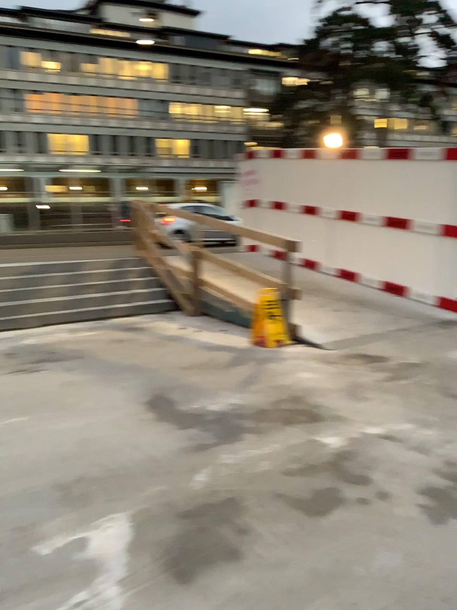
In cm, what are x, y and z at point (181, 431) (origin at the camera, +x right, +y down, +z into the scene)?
(-31, 88, 337)

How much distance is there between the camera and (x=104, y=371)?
14.9ft

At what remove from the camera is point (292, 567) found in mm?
2084

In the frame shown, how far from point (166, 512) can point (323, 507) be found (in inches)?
30.4

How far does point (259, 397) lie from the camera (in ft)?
12.8

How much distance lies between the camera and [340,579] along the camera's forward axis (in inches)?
79.2

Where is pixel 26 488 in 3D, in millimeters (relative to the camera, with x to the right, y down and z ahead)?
(-1080, 1019, 2711)

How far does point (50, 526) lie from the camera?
7.84 ft

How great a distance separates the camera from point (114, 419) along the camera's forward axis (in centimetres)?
356

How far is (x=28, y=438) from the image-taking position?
329cm

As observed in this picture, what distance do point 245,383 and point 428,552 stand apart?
221 cm

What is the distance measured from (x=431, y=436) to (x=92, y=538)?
216cm

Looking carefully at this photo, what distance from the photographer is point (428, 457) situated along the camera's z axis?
9.80 ft

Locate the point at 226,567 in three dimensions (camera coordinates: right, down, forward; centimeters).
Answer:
(-1, 111, 210)

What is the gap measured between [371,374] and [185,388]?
1622mm

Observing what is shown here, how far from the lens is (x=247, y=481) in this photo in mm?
2738

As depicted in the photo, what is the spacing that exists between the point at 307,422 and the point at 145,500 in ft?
4.33
